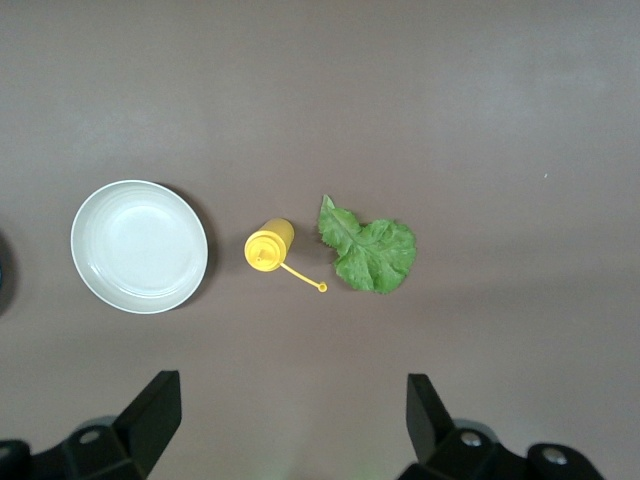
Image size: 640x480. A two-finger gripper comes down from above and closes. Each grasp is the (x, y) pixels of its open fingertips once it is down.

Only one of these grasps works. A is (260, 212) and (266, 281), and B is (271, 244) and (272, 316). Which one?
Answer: A

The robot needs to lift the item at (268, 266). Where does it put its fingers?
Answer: [[243, 231], [291, 262]]

